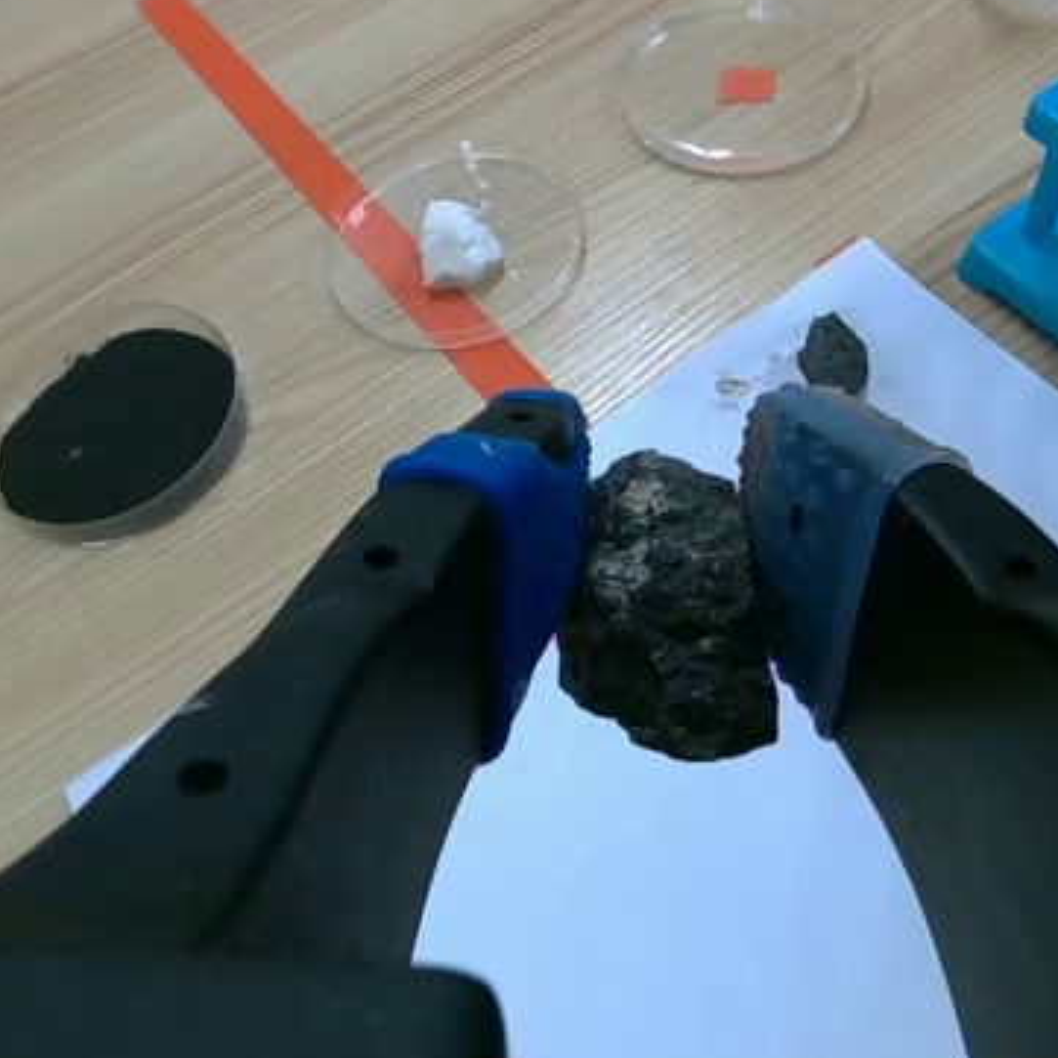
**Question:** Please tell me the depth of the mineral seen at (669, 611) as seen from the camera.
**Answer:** Roughly 14 centimetres.

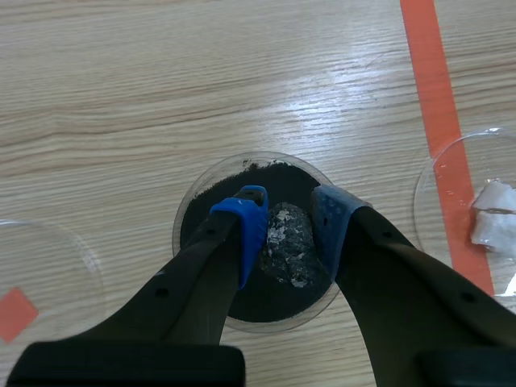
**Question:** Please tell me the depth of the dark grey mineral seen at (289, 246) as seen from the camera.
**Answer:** Roughly 14 centimetres.

